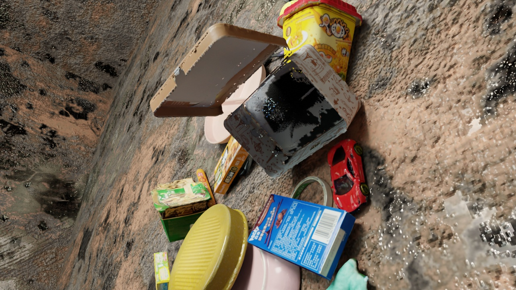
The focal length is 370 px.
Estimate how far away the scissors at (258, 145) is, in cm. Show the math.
Edge pixels: (242, 114), (276, 177)
Physical size parallel to the image plane ~ 14.3 cm
Apparent size = sqrt((276 - 242)**2 + (177 - 114)**2) = 72 px
Depth = focal length * physical size / apparent size = 370 * 14.3 / 72 = 73.5 cm
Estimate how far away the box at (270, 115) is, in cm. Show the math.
Edge pixels: (190, 51), (344, 132)
Physical size parallel to the image plane ~ 25.4 cm
Apparent size = sqrt((344 - 190)**2 + (132 - 51)**2) = 174 px
Depth = focal length * physical size / apparent size = 370 * 25.4 / 174 = 54.0 cm
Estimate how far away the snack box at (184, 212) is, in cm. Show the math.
Edge pixels: (161, 184), (184, 238)
Physical size parallel to the image plane ~ 13.3 cm
Apparent size = sqrt((184 - 161)**2 + (238 - 184)**2) = 59 px
Depth = focal length * physical size / apparent size = 370 * 13.3 / 59 = 83.4 cm
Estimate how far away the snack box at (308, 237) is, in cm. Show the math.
Edge pixels: (261, 211), (343, 248)
Physical size parallel to the image plane ~ 12.6 cm
Apparent size = sqrt((343 - 261)**2 + (248 - 211)**2) = 90 px
Depth = focal length * physical size / apparent size = 370 * 12.6 / 90 = 51.8 cm
